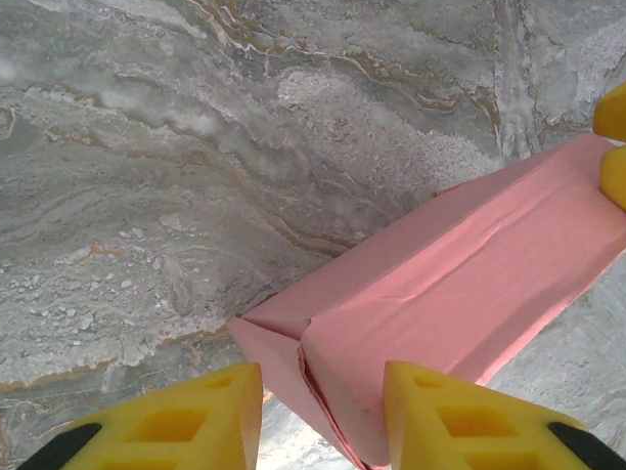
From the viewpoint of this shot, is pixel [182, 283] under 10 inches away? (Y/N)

Y.

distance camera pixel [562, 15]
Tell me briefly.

The depth is 12.8 inches.

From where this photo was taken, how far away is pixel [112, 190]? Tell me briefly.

The camera is 7.2 inches from pixel [112, 190].

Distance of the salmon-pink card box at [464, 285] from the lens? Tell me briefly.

Its depth is about 4.6 inches.

